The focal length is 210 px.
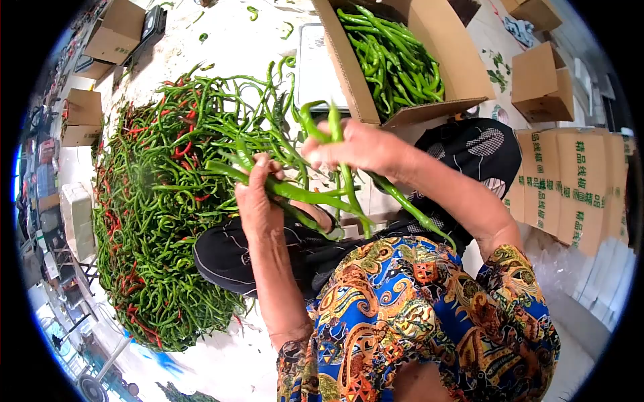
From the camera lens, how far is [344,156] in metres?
0.243

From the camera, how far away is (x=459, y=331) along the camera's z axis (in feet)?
0.523

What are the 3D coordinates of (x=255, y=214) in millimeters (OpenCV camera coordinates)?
(-99, 15, 267)

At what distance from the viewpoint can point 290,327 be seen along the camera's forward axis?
1.018 feet

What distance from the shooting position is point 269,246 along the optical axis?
0.941 ft

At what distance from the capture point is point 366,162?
23.7cm

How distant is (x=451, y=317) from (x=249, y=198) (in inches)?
11.90

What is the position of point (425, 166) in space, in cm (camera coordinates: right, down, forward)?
(11.7, -4.4, 22.5)

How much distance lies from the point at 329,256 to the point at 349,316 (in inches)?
5.70

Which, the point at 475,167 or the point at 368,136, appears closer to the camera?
the point at 368,136

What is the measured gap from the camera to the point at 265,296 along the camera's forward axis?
301 mm

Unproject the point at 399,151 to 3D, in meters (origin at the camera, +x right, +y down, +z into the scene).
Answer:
(0.083, -0.061, 0.227)

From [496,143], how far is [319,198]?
31.4 cm

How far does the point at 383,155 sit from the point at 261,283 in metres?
0.256

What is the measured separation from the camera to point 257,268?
0.945 ft

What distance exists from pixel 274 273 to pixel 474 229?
314 millimetres

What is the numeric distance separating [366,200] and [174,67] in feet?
3.234

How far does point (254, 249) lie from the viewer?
0.920 ft

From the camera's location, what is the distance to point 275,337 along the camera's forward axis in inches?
11.94
